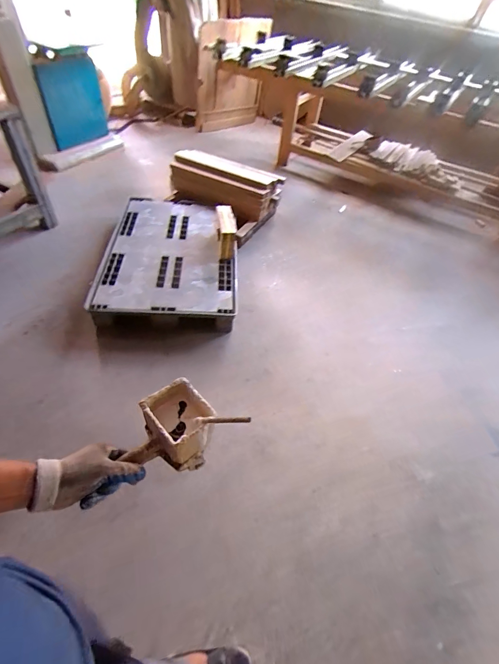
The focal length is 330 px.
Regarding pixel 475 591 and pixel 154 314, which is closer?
pixel 475 591

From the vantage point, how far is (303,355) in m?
1.916

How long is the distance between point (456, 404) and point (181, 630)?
156.7 cm

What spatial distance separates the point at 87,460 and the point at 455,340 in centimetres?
213.4

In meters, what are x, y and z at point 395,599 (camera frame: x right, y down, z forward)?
(0.511, 0.936, 1.168)

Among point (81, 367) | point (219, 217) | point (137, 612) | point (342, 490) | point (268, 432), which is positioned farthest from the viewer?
point (219, 217)

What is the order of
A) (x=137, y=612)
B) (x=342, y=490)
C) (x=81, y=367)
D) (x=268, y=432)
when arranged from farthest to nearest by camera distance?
(x=81, y=367) → (x=268, y=432) → (x=342, y=490) → (x=137, y=612)

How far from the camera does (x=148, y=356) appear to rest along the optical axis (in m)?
1.941

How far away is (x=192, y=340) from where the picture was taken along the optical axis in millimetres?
1998

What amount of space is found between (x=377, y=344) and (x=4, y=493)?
1.894 meters

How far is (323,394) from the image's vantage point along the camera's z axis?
5.700 feet

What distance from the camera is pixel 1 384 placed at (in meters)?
1.778

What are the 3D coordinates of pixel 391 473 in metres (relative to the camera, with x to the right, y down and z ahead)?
(0.619, 0.617, 1.459)

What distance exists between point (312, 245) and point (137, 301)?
1.522 meters

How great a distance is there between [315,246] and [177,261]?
114.2 cm

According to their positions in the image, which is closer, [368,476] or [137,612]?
[137,612]

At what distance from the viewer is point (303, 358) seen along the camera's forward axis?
1.901 m

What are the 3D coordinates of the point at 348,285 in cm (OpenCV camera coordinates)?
(70.2, -32.7, 237.1)

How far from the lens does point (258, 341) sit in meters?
1.969

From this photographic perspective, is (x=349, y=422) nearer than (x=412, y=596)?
No

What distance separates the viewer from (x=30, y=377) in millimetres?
1809

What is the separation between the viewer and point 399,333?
6.737ft

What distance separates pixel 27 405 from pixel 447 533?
200.9 centimetres
